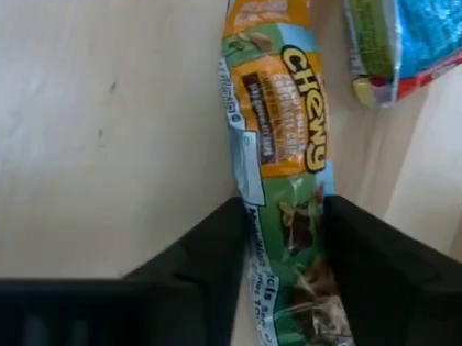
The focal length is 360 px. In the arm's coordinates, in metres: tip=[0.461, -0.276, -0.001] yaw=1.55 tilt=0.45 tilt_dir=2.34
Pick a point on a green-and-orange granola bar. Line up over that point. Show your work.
Green-and-orange granola bar: at (279, 159)
Going straight down, the gripper lands at: (288, 214)
Error right in the image ≈ -0.012 m
Error up in the image ≈ 0.019 m
Image right, in the arm's axes = (cos(yaw), sin(yaw)) = (cos(1.55), sin(1.55)) = (0.021, 1.000)
Image up, in the arm's axes = (-sin(yaw), cos(yaw)) = (-1.000, 0.021)
Move = error right × image right + error up × image up = -0.012 × (0.021, 1.000) + 0.019 × (-1.000, 0.021) = (-0.019, -0.012) m
Target = tip + move = (0.461, -0.276) + (-0.019, -0.012) = (0.442, -0.288) m
Distance to move = √((-0.019)² + (-0.012)²) = 0.022 m
Lined up before moving (within 0.02 m)? 0.022 ≥ 0.02, so no
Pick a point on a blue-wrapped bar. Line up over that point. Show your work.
Blue-wrapped bar: at (413, 11)
Going straight down, the gripper lands at: (288, 214)
Error right in the image ≈ 0.021 m
Error up in the image ≈ 0.054 m
Image right, in the arm's axes = (cos(yaw), sin(yaw)) = (cos(1.55), sin(1.55)) = (0.021, 1.000)
Image up, in the arm's axes = (-sin(yaw), cos(yaw)) = (-1.000, 0.021)
Move = error right × image right + error up × image up = 0.021 × (0.021, 1.000) + 0.054 × (-1.000, 0.021) = (-0.054, 0.022) m
Target = tip + move = (0.461, -0.276) + (-0.054, 0.022) = (0.407, -0.254) m
Distance to move = √((-0.054)² + 0.022²) = 0.058 m
Lined up before moving (within 0.02 m)? 0.058 ≥ 0.02, so no
